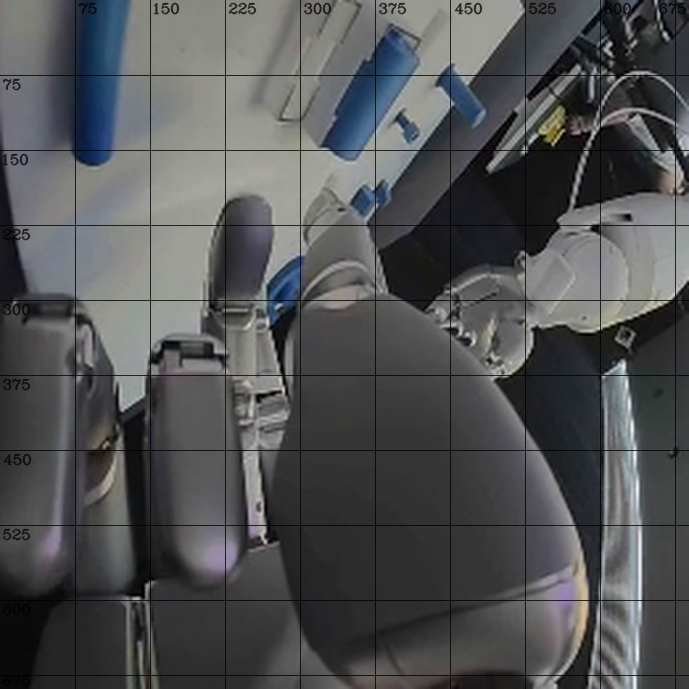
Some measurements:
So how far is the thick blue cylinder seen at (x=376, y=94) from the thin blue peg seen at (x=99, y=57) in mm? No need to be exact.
129
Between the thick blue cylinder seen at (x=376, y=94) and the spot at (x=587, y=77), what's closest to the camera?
thick blue cylinder seen at (x=376, y=94)
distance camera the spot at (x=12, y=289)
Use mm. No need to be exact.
107
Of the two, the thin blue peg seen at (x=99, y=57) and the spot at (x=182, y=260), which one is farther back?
spot at (x=182, y=260)
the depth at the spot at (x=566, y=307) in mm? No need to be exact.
336
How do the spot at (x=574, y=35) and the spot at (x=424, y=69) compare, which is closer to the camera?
spot at (x=424, y=69)
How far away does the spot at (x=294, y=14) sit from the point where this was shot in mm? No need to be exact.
117
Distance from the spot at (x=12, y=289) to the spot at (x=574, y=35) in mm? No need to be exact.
784
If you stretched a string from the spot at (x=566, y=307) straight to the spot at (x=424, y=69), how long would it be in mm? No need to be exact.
247
